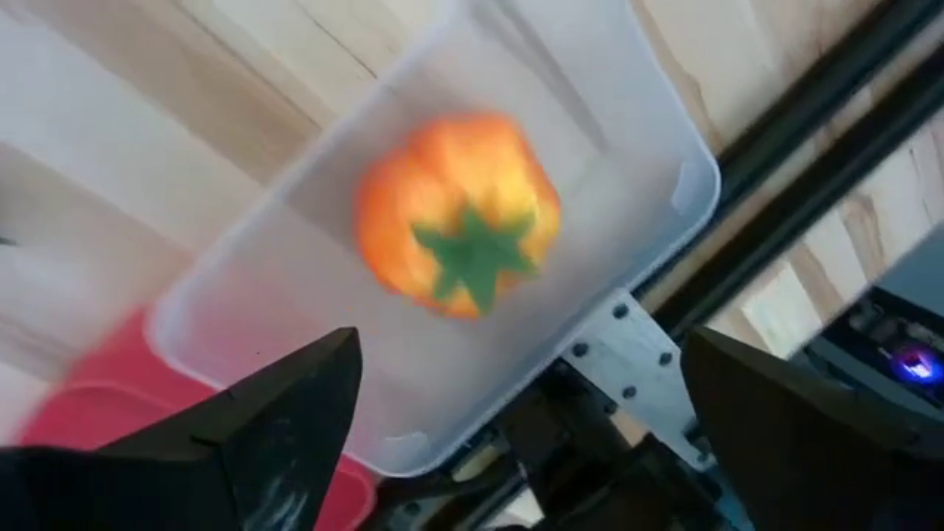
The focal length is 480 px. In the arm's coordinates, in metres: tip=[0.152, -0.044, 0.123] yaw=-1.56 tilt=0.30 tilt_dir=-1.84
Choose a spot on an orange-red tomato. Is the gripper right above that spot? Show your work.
Orange-red tomato: at (457, 199)
Going straight down, the gripper lands at: (452, 239)
Gap right in the picture ≈ 0.003 m
Gap up in the picture ≈ 0.014 m
Picture right, in the arm's axes = (cos(yaw), sin(yaw)) = (cos(-1.56), sin(-1.56)) = (0.011, -1.000)
Picture up, in the arm's axes = (-sin(yaw), cos(yaw)) = (1.000, 0.011)
Move = gap right × picture right + gap up × picture up = 0.003 × (0.011, -1.000) + 0.014 × (1.000, 0.011) = (0.014, -0.003) m
Target = tip + move = (0.152, -0.044) + (0.014, -0.003) = (0.166, -0.047) m
Length of the move = √(0.014² + (-0.003)²) = 0.014 m
Lined up (within 0.02 m)? 0.014 < 0.02, so yes
